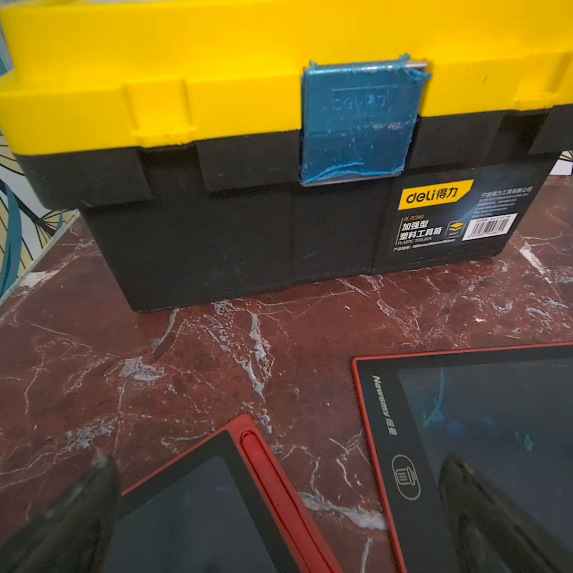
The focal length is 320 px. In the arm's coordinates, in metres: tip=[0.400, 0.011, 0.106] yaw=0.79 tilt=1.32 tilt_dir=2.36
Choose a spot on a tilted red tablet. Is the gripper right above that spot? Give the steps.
Tilted red tablet: at (197, 515)
Where the gripper would land: (276, 545)
Error right in the image ≈ -0.040 m
Error up in the image ≈ 0.011 m
Image right, in the arm's axes = (cos(yaw), sin(yaw)) = (cos(0.79), sin(0.79)) = (0.704, 0.710)
Image up, in the arm's axes = (-sin(yaw), cos(yaw)) = (-0.710, 0.704)
Move = error right * image right + error up * image up = -0.040 * (0.704, 0.710) + 0.011 * (-0.710, 0.704) = (-0.036, -0.021) m
New position = tip + move = (0.400, 0.011) + (-0.036, -0.021) = (0.364, -0.010) m
Length of the move = sqrt((-0.036)^2 + (-0.021)^2) = 0.042 m
Lined up (within 0.02 m)? 0.042 >= 0.02, so no
